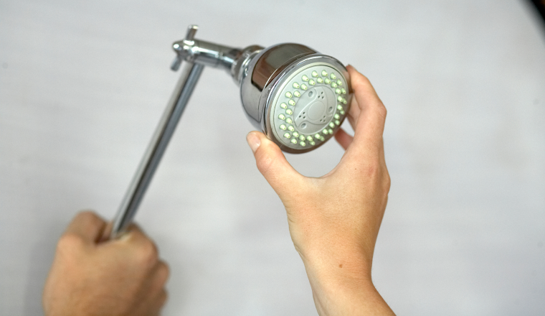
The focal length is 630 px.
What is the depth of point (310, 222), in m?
0.462
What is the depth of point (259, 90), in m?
0.479
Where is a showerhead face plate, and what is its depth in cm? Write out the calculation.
Pixel: (307, 105)
Endpoints: (282, 148), (333, 62)
Size in the image = sqrt((333 - 282)**2 + (148 - 62)**2) = 100 px
Physical size ~ 7.5 cm
Distance = focal length * physical size / size in the image = 630 * 7.5 / 100 = 47.2 cm
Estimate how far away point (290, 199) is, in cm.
46.5
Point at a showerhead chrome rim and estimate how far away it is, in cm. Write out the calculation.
Pixel: (275, 96)
Endpoints: (282, 149), (325, 55)
Size in the image = sqrt((325 - 282)**2 + (149 - 55)**2) = 103 px
Physical size ~ 7.7 cm
Distance = focal length * physical size / size in the image = 630 * 7.7 / 103 = 47.1 cm
